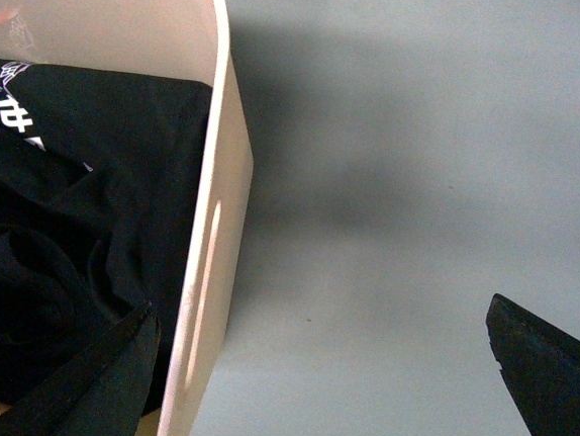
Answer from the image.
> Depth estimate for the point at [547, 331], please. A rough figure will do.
Approximately 3 in
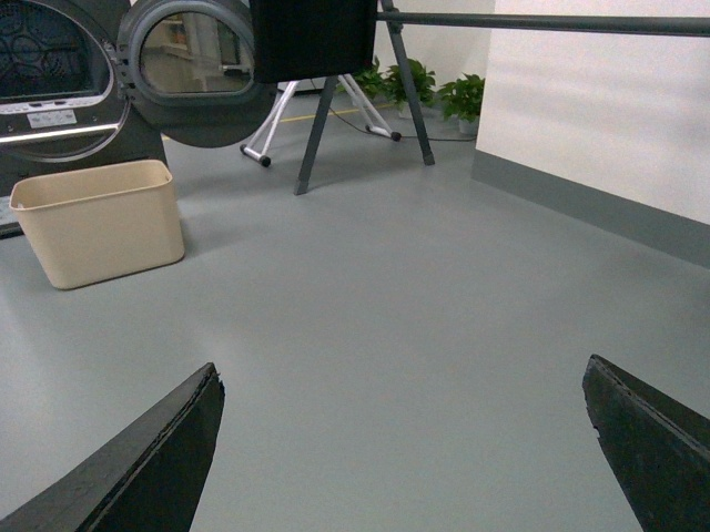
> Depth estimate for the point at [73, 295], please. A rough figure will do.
Approximately 43 in
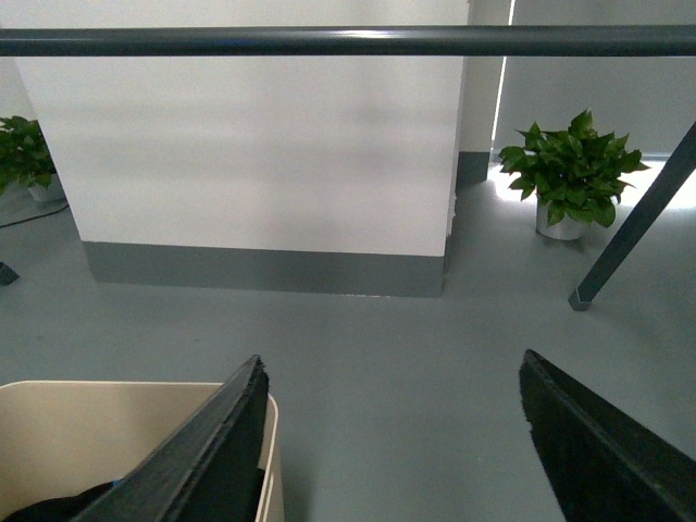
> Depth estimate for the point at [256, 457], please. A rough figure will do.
Approximately 4 in
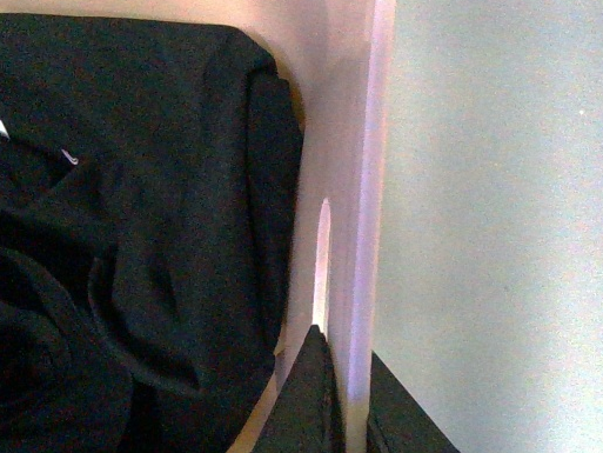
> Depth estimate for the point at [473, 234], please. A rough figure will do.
Approximately 15 in
